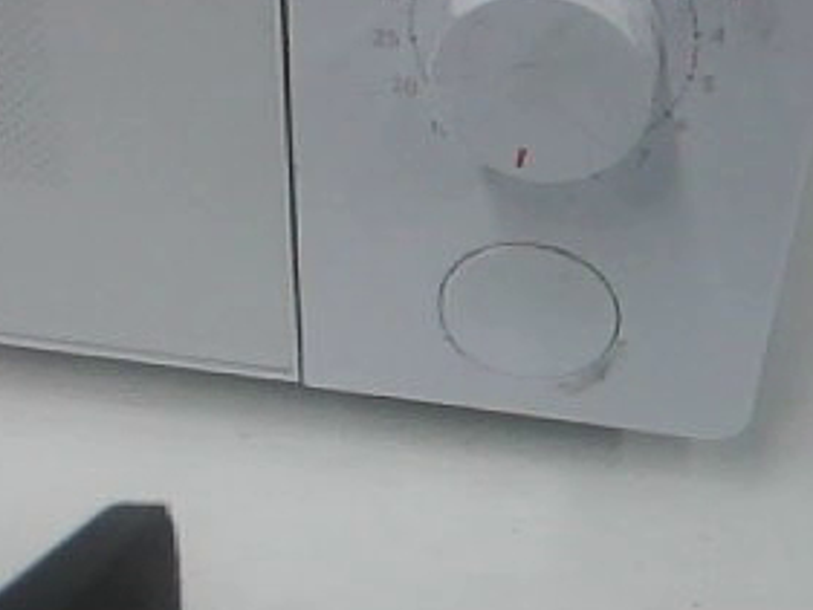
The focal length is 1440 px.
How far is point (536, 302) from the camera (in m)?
0.278
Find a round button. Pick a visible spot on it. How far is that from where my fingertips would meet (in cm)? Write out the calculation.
Where the fingertips would meet: at (585, 601), depth ≈ 12.0 cm
Round button: at (533, 313), depth ≈ 27.9 cm
Ahead = object depth − fingertip depth = 27.9 − 12.0 = 15.9 cm
Right of the fingertips ≈ -1.0 cm
Down from the fingertips ≈ -1.4 cm
Straight-line distance = √(ahead² + right² + down²) = √(15.9² + (-1.0)² + (-1.4)²) = 16.0 cm
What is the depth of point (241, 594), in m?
0.277
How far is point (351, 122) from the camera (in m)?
0.259
